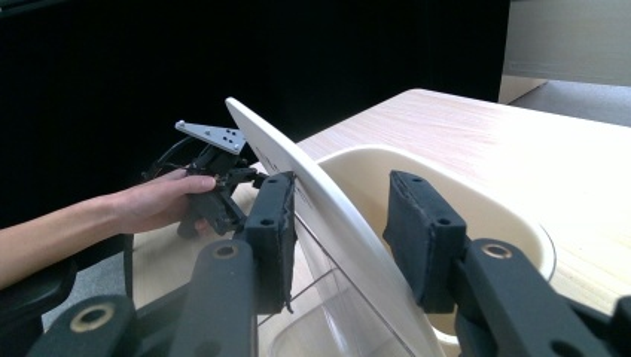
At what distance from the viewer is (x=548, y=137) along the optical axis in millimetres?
422

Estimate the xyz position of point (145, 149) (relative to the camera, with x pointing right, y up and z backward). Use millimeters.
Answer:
(-488, 82, -926)

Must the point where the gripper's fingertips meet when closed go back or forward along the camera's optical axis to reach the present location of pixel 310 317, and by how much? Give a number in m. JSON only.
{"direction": "forward", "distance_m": 0.178}

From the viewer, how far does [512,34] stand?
1.50 meters

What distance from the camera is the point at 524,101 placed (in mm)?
1670

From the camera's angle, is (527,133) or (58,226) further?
(527,133)

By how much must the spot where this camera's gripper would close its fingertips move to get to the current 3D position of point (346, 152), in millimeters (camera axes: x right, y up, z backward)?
(14, 26, -130)

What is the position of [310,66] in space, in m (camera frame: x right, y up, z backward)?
(-0.015, 0.348, -1.005)

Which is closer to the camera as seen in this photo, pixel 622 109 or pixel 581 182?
pixel 581 182

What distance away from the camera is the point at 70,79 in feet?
2.61

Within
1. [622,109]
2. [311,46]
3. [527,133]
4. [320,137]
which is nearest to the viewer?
[527,133]

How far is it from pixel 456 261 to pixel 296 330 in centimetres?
24.1

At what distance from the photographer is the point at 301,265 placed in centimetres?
34.7

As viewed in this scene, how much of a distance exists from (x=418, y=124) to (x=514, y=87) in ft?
4.79

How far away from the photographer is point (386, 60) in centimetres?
108.9

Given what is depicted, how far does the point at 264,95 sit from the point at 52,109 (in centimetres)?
54.1

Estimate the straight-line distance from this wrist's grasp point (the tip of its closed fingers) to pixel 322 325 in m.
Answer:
0.21

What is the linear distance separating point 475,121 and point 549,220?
23.8 cm

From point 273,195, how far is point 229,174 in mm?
331

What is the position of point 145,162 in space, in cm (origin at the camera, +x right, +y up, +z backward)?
(-49.6, 4.5, -94.2)

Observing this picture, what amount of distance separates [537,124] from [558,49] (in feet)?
4.19

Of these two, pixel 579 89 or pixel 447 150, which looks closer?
pixel 447 150

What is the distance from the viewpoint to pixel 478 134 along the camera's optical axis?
1.548 ft

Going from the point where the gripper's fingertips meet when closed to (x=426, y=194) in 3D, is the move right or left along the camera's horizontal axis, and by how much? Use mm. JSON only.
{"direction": "right", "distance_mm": 22}

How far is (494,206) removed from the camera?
15.9 cm

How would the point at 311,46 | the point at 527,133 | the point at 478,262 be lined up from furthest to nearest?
the point at 311,46
the point at 527,133
the point at 478,262

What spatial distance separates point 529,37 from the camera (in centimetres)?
145.2
